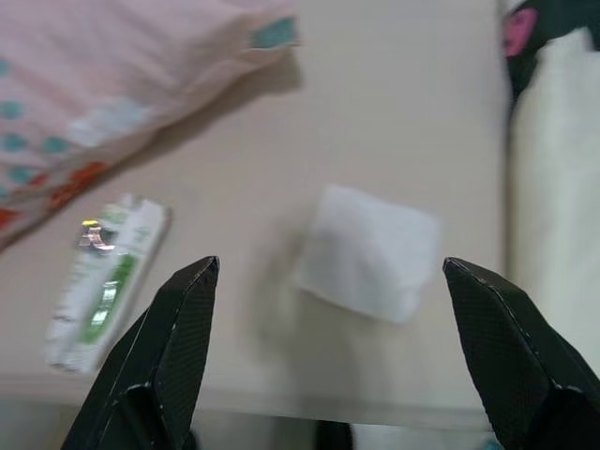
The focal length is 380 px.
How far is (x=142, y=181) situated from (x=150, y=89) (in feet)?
0.340

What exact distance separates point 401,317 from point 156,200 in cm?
23.2

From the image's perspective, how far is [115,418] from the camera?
0.061m

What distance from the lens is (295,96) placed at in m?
0.372

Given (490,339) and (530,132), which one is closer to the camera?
(490,339)

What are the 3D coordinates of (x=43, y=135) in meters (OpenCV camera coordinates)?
(-0.182, -0.057, 0.265)

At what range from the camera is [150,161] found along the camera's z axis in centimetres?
35.3

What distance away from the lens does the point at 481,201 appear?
12.48 inches

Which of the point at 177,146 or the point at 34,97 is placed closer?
the point at 34,97

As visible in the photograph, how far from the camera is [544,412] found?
6.9cm

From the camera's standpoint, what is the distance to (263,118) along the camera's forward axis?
36.5 centimetres

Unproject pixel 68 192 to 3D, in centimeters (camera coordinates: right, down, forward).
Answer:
(-20.4, -2.1, 32.9)

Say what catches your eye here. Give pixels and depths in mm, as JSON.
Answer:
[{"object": "tissue", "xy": [367, 251], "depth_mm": 305}]

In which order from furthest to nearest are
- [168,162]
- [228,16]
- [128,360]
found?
1. [168,162]
2. [228,16]
3. [128,360]

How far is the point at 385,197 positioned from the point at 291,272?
103 mm

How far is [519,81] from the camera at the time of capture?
0.342m

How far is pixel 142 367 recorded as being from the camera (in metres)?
0.068

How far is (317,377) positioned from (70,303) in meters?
0.208
